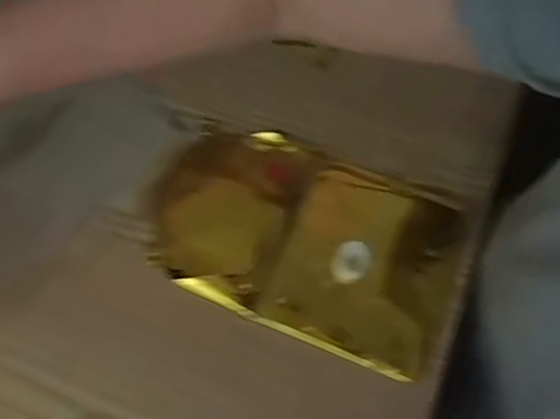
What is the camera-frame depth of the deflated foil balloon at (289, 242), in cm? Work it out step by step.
Edge pixels: (157, 183), (450, 304)
True size across the view: about 24.4 cm
Apparent size = sqrt((450 - 157)^2 + (304 - 183)^2) = 317 px
Focal length: about 560 px
Depth = focal length * true size / apparent size = 560 * 24.4 / 317 = 43.1 cm
